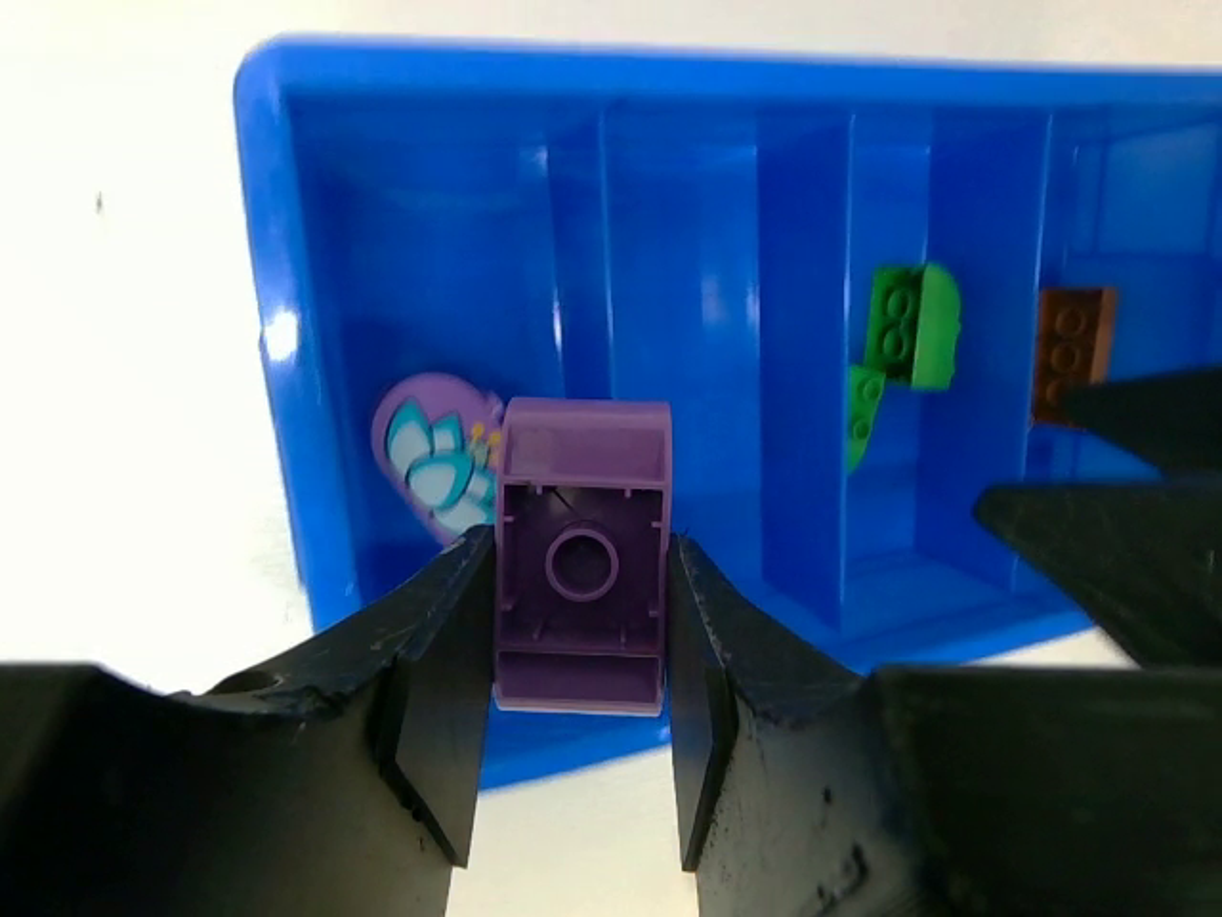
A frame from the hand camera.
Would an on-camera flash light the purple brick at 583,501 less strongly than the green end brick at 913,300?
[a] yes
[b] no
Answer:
b
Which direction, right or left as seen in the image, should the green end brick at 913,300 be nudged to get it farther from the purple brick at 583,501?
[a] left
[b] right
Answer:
b
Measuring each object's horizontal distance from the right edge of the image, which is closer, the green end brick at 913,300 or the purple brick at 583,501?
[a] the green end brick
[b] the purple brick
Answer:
a
